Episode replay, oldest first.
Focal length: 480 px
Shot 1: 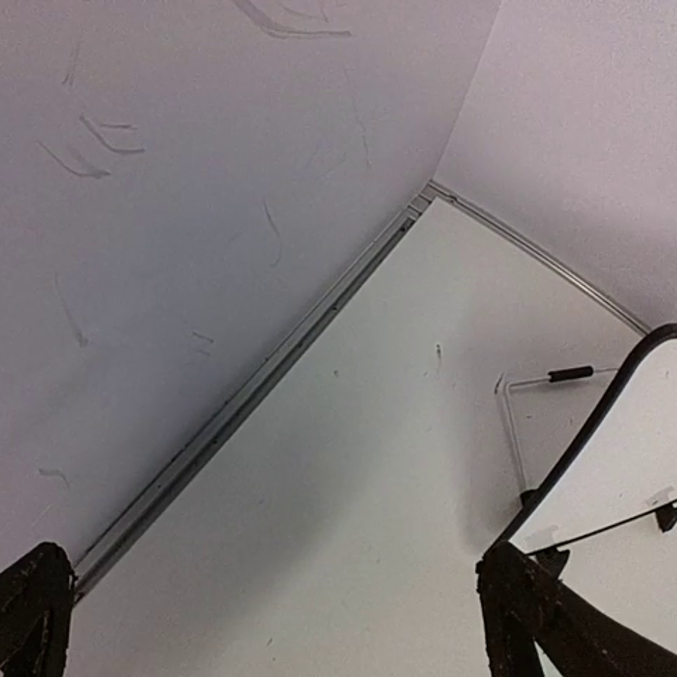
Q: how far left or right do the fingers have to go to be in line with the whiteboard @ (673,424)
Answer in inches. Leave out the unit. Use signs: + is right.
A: 8.8
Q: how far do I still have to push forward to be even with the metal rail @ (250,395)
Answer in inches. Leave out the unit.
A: 9.9
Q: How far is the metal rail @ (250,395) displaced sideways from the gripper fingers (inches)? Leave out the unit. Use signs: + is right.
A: -1.0
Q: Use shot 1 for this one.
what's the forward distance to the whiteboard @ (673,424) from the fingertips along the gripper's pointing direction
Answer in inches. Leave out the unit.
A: 4.0
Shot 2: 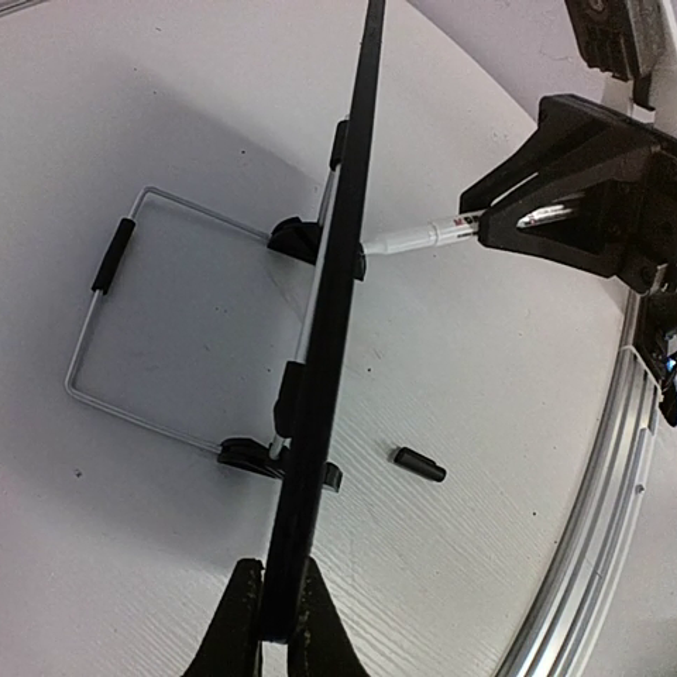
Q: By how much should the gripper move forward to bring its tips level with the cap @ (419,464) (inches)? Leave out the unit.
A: 7.3
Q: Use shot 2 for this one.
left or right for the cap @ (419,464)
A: right
